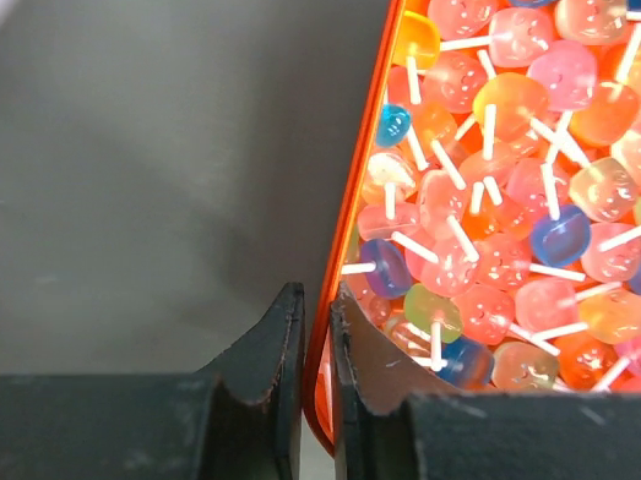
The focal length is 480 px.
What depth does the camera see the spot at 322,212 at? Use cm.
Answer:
18.3 cm
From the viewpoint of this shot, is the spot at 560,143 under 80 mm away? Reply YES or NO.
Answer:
NO
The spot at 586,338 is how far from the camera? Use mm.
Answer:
169 mm
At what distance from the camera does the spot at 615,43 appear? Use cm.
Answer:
16.4 cm
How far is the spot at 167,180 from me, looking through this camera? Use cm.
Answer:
15.9 cm
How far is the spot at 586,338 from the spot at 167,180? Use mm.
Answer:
155 mm
